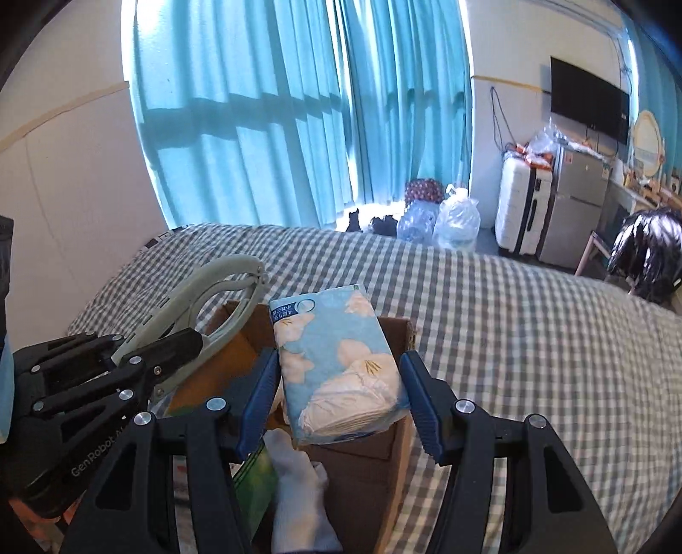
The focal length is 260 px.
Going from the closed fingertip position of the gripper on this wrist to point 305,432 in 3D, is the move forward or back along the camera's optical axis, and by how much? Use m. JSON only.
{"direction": "back", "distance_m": 0.041}

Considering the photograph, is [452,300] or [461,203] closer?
[452,300]

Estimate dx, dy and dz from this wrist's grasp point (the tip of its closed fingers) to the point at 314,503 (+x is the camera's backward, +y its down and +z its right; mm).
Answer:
(-22, 132, -21)

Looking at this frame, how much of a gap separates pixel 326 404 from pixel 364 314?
49mm

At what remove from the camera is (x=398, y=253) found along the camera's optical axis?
41.0cm

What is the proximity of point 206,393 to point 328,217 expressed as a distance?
5.291 feet

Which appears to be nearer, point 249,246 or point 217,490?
point 217,490

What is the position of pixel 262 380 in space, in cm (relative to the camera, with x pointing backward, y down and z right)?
(-9.3, 3.6, -3.0)

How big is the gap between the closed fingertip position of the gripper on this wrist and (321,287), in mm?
268

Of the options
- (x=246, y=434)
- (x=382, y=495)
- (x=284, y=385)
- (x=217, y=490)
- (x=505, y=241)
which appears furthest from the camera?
(x=505, y=241)

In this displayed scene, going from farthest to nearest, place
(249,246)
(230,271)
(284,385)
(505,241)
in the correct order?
(505,241) → (249,246) → (230,271) → (284,385)

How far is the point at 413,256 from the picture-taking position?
39.7 cm

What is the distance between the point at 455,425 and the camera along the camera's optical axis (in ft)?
0.227

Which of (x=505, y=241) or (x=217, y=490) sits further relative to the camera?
(x=505, y=241)

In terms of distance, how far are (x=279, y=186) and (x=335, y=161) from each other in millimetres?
687

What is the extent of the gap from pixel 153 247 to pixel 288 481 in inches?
25.76

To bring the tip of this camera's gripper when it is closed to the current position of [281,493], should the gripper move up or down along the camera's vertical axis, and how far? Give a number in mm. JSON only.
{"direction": "down", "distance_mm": 118}

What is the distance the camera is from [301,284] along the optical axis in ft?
1.335

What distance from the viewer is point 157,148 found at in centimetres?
58.6

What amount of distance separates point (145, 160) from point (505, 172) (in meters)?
1.827

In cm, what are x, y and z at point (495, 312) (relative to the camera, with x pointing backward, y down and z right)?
(-30.5, 3.4, 20.6)

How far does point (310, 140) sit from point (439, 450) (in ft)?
5.091

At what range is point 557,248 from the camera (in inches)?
50.58

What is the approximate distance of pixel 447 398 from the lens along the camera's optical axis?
8.1 centimetres

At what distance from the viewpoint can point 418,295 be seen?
0.347 metres

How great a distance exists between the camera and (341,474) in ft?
0.682

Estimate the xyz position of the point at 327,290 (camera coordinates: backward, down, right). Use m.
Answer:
(-0.136, 0.002, -0.007)
